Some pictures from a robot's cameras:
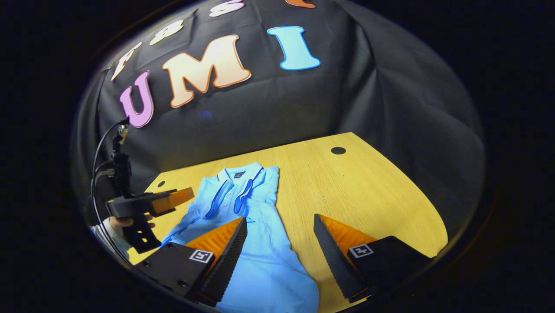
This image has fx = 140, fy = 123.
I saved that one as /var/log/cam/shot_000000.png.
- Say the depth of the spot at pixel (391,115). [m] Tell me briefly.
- Around 0.525 metres.
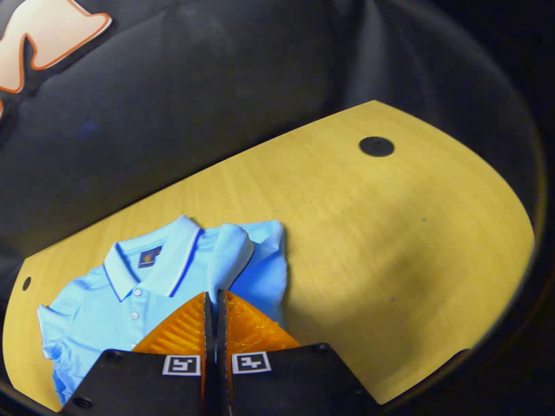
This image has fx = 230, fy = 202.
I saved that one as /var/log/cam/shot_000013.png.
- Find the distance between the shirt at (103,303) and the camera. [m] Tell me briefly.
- Roughly 0.195 metres from the viewpoint.
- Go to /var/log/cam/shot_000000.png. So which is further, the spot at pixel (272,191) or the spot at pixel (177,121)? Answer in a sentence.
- The spot at pixel (177,121) is farther.
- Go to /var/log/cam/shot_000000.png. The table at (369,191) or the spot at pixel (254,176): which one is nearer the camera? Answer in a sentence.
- That would be the table at (369,191).
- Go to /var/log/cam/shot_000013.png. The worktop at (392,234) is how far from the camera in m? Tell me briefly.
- Maybe 0.212 metres.
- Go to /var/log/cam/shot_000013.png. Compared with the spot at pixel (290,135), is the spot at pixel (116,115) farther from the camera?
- no
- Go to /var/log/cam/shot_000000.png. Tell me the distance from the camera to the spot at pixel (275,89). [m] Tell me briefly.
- Around 0.461 metres.
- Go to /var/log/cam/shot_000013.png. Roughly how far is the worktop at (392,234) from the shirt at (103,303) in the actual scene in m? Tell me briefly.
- Around 0.360 metres.
